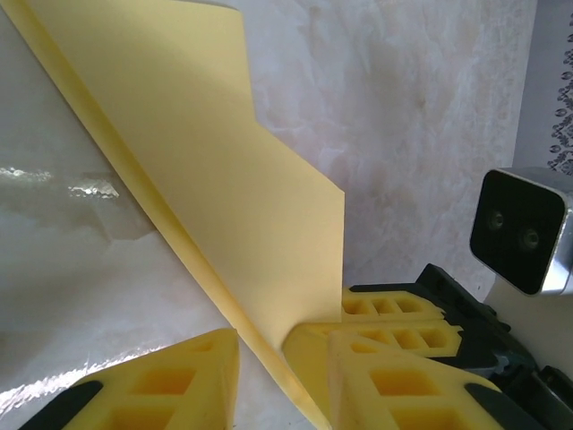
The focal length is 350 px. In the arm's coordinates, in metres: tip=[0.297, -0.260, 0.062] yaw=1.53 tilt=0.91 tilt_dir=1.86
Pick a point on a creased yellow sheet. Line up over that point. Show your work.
Creased yellow sheet: at (152, 72)
Going straight down, the gripper lands at: (177, 297)
Offset right in the image ≈ -0.006 m
Offset up in the image ≈ 0.075 m
Image right, in the arm's axes = (cos(yaw), sin(yaw)) = (cos(1.53), sin(1.53)) = (0.041, 0.999)
Image up, in the arm's axes = (-sin(yaw), cos(yaw)) = (-0.999, 0.041)
Move = offset right * image right + offset up * image up = -0.006 * (0.041, 0.999) + 0.075 * (-0.999, 0.041) = (-0.075, -0.003) m
New position = tip + move = (0.297, -0.260) + (-0.075, -0.003) = (0.222, -0.263) m
Distance to move = sqrt((-0.075)^2 + (-0.003)^2) = 0.075 m
Lined up before moving (within 0.02 m)? 0.075 >= 0.02, so no
